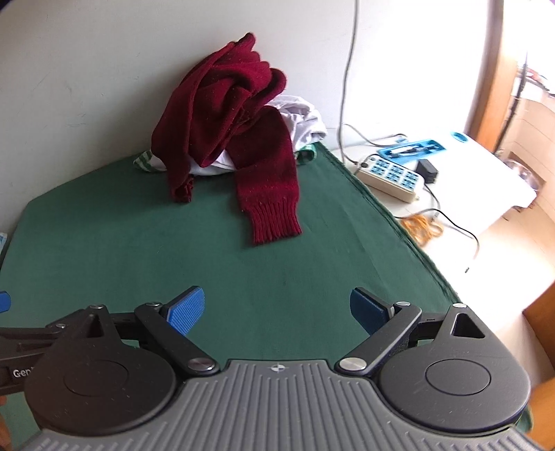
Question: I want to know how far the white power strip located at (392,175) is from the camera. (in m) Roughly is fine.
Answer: 0.53m.

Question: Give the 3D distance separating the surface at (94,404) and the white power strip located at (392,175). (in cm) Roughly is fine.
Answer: 59cm.

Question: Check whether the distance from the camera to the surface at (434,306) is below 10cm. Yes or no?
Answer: No.

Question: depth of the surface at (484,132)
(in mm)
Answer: 821mm.

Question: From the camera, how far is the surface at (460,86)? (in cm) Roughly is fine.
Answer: 66cm.

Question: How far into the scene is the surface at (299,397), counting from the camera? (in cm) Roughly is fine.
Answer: 5cm.

